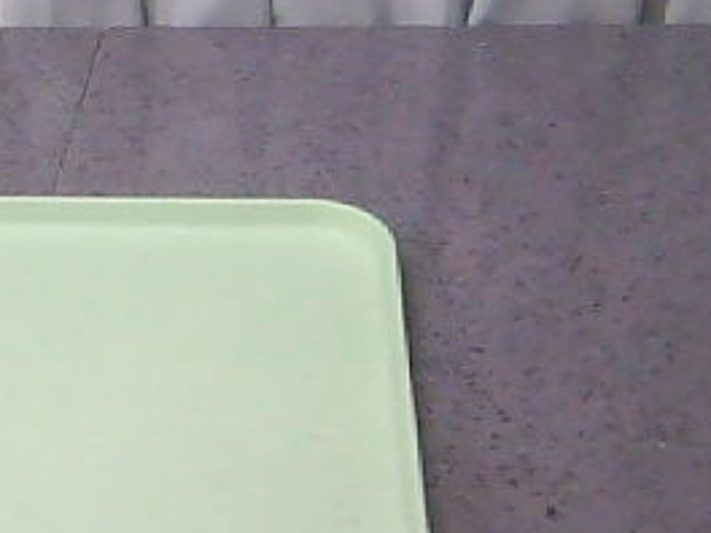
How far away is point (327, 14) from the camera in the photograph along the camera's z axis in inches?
28.87

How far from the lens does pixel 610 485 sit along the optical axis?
435 mm

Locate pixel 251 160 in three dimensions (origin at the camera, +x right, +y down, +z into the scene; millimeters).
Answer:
(-47, -48, 606)

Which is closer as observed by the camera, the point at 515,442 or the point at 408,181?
the point at 515,442

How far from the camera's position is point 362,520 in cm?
40.9

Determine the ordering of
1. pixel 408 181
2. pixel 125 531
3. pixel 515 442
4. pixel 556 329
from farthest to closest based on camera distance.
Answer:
pixel 408 181 > pixel 556 329 > pixel 515 442 > pixel 125 531

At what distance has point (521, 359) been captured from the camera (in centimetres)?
48.9

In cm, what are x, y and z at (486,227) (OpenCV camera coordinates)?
(5.3, -1.6, 56.4)

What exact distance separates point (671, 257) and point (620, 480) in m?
0.139

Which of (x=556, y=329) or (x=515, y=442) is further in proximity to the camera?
(x=556, y=329)

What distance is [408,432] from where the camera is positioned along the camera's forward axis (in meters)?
0.432

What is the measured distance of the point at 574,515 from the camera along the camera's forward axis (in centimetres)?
42.2

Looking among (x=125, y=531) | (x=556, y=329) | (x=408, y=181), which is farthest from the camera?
(x=408, y=181)

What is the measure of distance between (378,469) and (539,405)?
69 mm

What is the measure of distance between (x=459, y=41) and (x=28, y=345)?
13.11 inches

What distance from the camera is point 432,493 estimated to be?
0.426 meters

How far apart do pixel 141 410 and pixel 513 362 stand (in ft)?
0.444

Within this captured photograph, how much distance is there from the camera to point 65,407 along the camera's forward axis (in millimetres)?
445

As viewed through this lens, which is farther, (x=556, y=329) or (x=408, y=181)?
(x=408, y=181)

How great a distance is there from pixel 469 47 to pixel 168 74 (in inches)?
6.18

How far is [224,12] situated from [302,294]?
10.68 inches

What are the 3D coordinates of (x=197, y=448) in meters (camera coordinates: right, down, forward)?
(-0.051, 0.060, 0.433)

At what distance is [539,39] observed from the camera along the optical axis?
0.719 meters
